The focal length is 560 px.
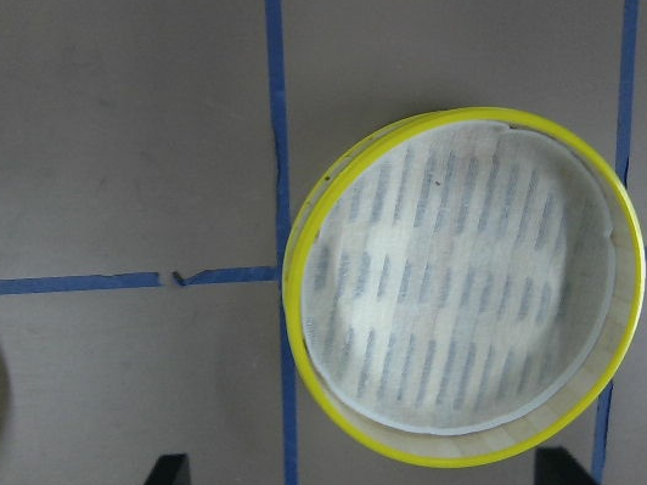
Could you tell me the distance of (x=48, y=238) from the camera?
14.41 inches

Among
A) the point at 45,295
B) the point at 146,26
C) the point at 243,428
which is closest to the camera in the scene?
the point at 146,26

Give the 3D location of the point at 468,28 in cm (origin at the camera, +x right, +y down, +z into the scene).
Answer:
(9.4, -13.9, 36.8)

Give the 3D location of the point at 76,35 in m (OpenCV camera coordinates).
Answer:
(-0.151, -0.127, 0.345)

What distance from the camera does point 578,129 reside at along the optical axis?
38.7cm

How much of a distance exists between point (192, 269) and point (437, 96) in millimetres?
200

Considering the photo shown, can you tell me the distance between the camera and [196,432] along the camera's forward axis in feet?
1.317

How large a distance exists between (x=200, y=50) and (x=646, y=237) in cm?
33.7

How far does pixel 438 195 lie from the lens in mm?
375

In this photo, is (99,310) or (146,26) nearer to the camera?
(146,26)

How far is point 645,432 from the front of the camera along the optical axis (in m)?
0.438

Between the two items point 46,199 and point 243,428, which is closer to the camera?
point 46,199

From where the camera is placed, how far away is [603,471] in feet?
1.451

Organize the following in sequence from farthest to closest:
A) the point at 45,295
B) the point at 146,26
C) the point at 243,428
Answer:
the point at 243,428
the point at 45,295
the point at 146,26

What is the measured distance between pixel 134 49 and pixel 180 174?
0.266 ft

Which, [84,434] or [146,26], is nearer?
[146,26]

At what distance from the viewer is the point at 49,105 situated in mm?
351

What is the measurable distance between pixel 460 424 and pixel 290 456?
0.416ft

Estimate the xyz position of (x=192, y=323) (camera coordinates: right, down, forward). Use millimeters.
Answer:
(-90, 56, 386)

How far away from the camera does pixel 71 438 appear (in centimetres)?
39.3

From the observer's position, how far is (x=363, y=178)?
353 mm

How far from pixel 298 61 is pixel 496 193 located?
0.513 feet

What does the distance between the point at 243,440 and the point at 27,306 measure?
176 millimetres
